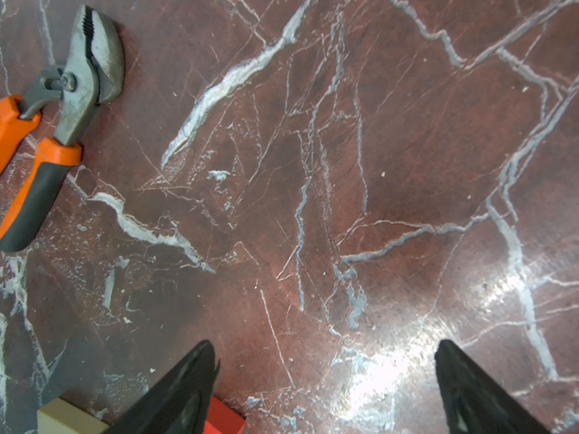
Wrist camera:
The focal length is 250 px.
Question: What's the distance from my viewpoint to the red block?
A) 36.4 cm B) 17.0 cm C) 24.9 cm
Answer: B) 17.0 cm

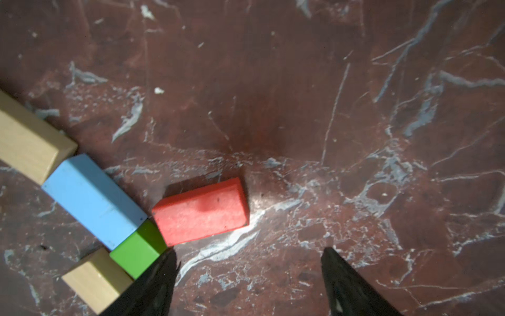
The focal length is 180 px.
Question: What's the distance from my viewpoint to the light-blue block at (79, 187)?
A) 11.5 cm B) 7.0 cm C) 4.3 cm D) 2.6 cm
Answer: A) 11.5 cm

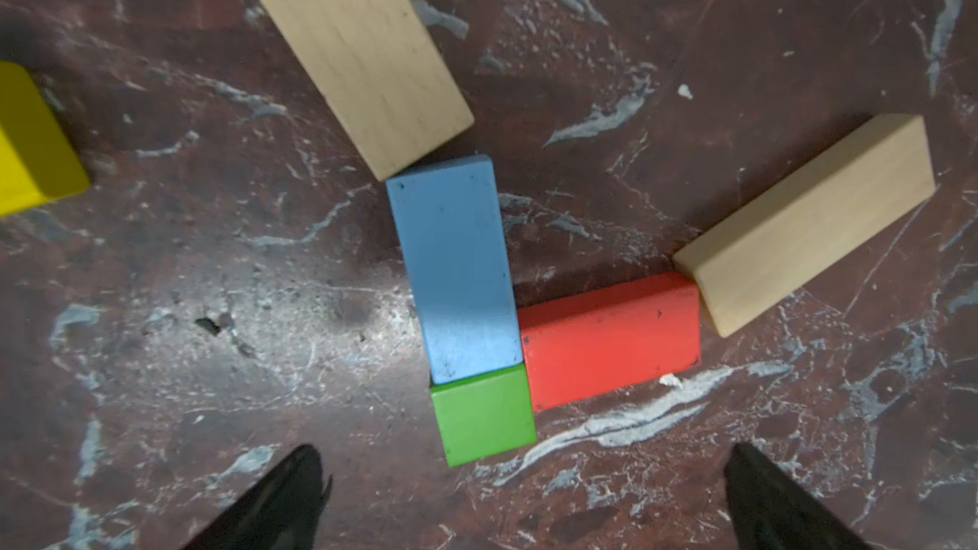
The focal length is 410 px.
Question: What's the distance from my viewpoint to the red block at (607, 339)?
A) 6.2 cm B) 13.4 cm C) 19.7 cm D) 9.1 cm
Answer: B) 13.4 cm

